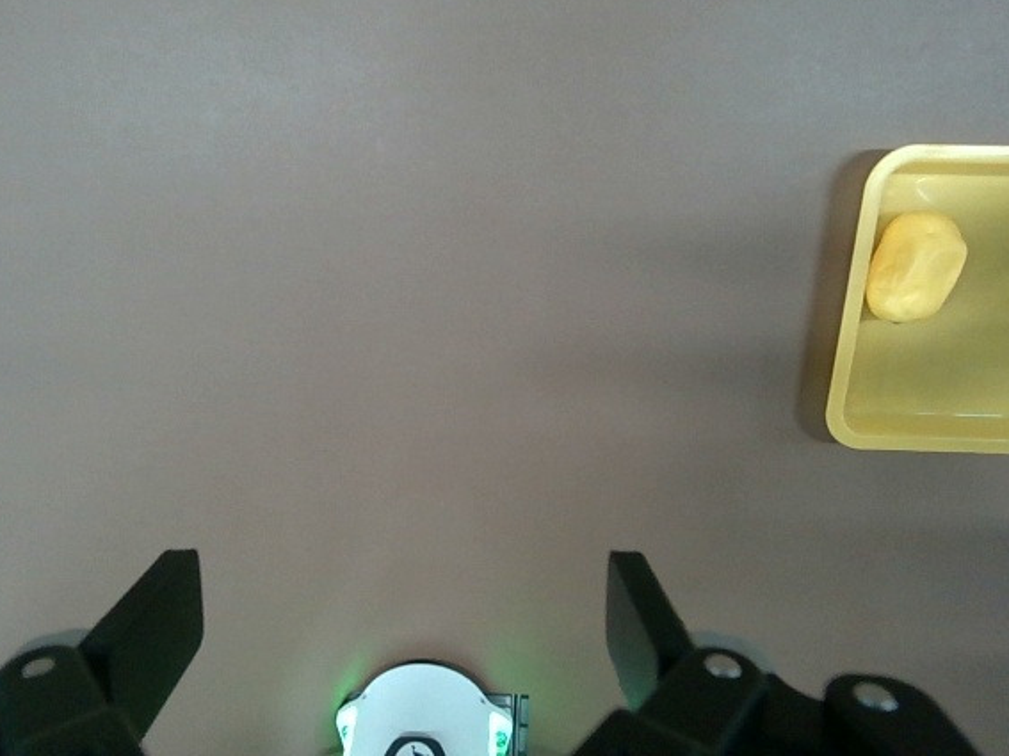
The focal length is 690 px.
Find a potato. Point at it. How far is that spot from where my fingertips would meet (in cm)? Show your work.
Where the fingertips would meet: at (405, 597), depth: about 16.4 cm
Potato: at (915, 264), depth: about 52.9 cm
Ahead = object depth - fingertip depth = 52.9 - 16.4 = 36.5 cm
Right of the fingertips: about 37.2 cm
Down from the fingertips: about -11.8 cm
Total distance = sqrt(ahead^2 + right^2 + down^2) = sqrt(36.5^2 + 37.2^2 + (-11.8)^2) = 53.4 cm
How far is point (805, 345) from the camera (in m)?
0.586
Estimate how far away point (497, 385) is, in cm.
61.4
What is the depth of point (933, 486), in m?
0.611
